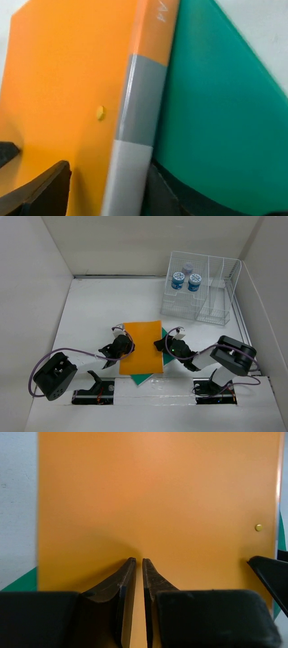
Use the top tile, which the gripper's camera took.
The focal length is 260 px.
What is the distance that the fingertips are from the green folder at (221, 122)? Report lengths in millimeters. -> 66 millimeters
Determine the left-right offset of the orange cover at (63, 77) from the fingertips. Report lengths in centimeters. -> Left 3.4 centimeters
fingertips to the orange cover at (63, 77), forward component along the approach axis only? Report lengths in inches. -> 2.8 inches
